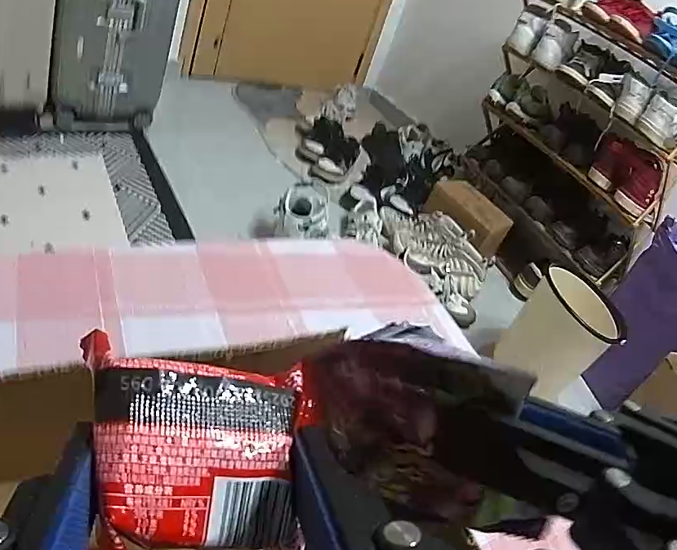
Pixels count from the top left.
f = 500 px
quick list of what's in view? gripper, packet, checked tablecloth, shoes, rack, bin, suitcase, rug, door
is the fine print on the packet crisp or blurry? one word Blurry
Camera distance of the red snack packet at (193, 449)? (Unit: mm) Along the camera's viewing axis, the red snack packet at (193, 449) is 101 millimetres out.
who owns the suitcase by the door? can't tell from the photo
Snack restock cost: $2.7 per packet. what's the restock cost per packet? $2.7 per packet
